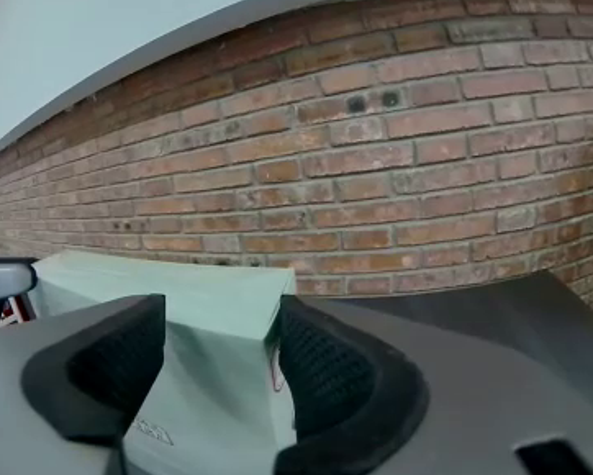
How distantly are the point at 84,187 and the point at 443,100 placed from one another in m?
1.123

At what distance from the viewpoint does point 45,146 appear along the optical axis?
0.648 meters

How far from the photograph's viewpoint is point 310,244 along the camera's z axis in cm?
61.6

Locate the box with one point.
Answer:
(210,389)

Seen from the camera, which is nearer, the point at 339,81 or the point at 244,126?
the point at 339,81

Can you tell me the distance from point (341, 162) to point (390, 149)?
0.354 ft

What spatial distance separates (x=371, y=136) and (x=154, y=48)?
52.8 cm

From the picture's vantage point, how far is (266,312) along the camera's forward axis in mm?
115

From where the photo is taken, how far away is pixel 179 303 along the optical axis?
0.356 feet

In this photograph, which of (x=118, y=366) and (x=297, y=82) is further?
(x=297, y=82)

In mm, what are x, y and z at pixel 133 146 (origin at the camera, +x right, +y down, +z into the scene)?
(-480, -257, 589)

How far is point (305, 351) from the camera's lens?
0.298ft

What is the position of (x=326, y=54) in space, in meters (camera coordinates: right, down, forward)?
(0.087, -0.379, 0.447)

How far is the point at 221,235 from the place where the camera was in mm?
645

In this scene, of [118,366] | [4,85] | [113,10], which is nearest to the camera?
[118,366]

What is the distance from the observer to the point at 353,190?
0.554m

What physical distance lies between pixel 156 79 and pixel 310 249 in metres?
0.617

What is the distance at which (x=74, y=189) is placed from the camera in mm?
693
